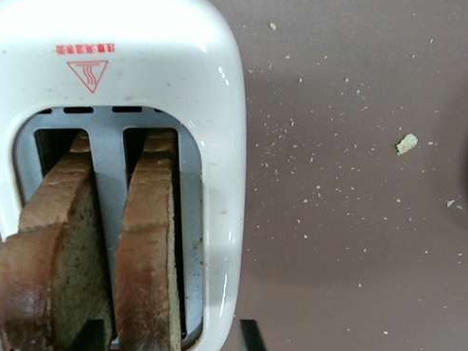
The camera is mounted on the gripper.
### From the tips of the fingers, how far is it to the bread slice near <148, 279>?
The bread slice near <148, 279> lies roughly 2 in from the fingertips.

